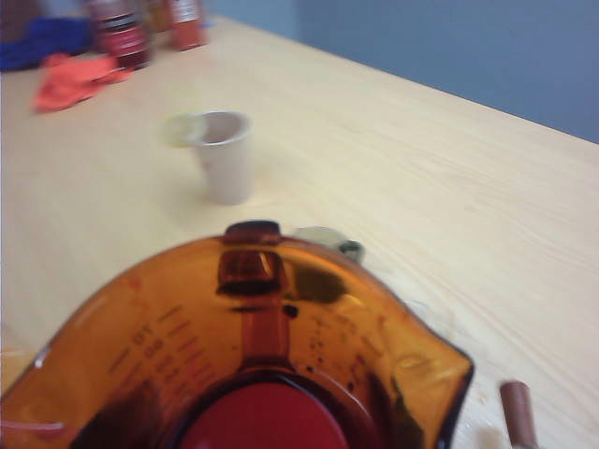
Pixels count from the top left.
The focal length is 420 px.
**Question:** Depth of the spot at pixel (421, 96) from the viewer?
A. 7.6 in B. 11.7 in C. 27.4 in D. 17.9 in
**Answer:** C.

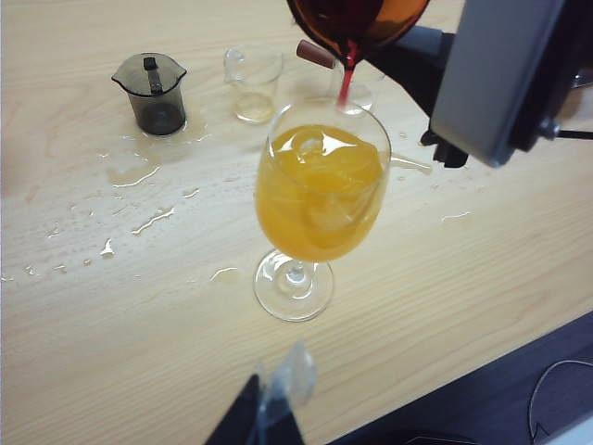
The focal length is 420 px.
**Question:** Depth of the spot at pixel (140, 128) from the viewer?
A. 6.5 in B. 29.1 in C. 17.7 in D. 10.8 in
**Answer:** C.

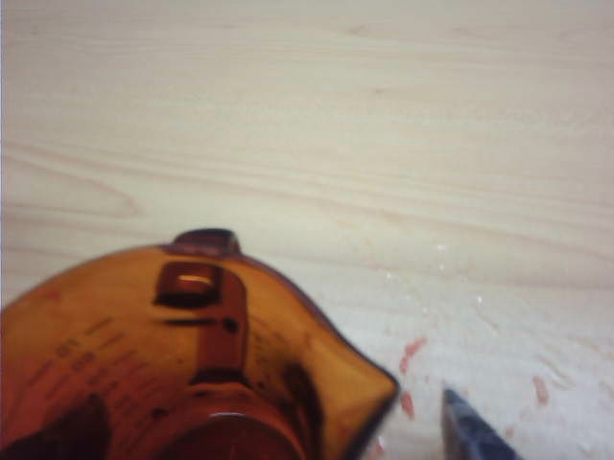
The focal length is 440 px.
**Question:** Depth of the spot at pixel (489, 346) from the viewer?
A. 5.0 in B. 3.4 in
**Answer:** A.

